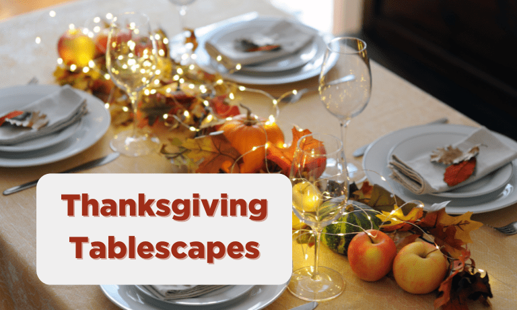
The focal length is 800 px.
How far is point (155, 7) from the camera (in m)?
1.780
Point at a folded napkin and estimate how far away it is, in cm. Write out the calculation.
Position in the image: (264, 38)
Opposite edges: (209, 54), (312, 35)
Size in pixels = √((312 - 209)² + (54 - 35)²) = 105 px
Actual size ≈ 20.1 cm
Distance from the camera = focal length · actual size / size in pixels = 800 · 20.1 / 105 = 153.1 cm
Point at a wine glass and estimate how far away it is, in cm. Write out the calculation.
Position in the image: (318, 207)
Opposite edges: (316, 300), (320, 133)
Size in pixels = √((320 - 316)² + (300 - 133)²) = 167 px
Actual size ≈ 20.3 cm
Distance from the camera = focal length · actual size / size in pixels = 800 · 20.3 / 167 = 97.2 cm
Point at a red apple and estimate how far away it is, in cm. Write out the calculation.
Position in the image: (419, 267)
Opposite edges: (394, 276), (446, 259)
Size in pixels = √((446 - 394)² + (276 - 259)²) = 55 px
Actual size ≈ 6.8 cm
Distance from the camera = focal length · actual size / size in pixels = 800 · 6.8 / 55 = 98.9 cm
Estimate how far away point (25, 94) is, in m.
1.376
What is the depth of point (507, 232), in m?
1.087
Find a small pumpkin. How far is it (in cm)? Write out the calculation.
Position in the image: (251, 139)
Opposite edges: (240, 104), (263, 166)
Size in pixels = √((263 - 240)² + (166 - 104)²) = 66 px
Actual size ≈ 9.6 cm
Distance from the camera = focal length · actual size / size in pixels = 800 · 9.6 / 66 = 116.4 cm
